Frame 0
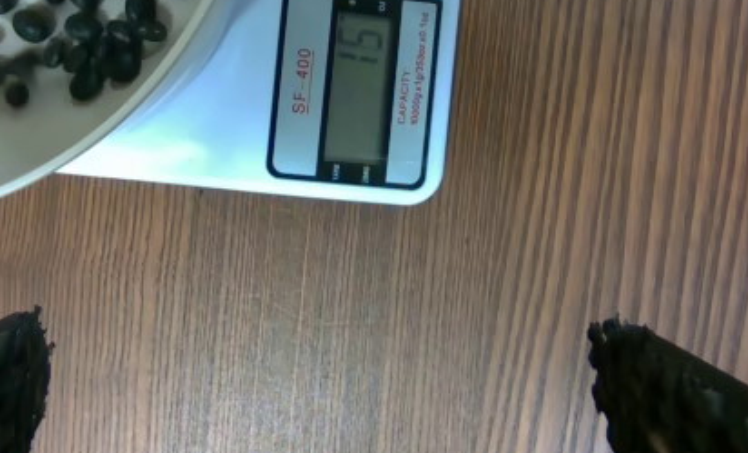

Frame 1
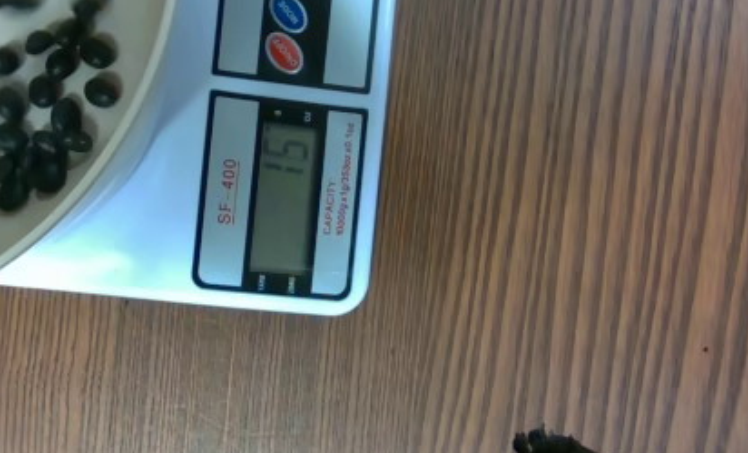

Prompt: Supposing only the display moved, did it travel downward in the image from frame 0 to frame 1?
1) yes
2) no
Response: 1

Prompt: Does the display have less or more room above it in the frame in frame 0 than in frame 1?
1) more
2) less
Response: 2

